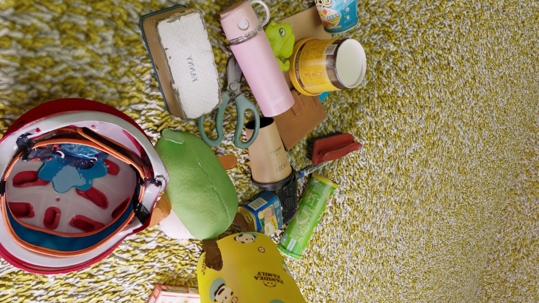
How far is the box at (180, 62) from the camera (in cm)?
61.5
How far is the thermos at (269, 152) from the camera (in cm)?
79.5
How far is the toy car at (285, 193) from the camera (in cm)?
90.8
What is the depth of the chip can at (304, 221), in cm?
97.3
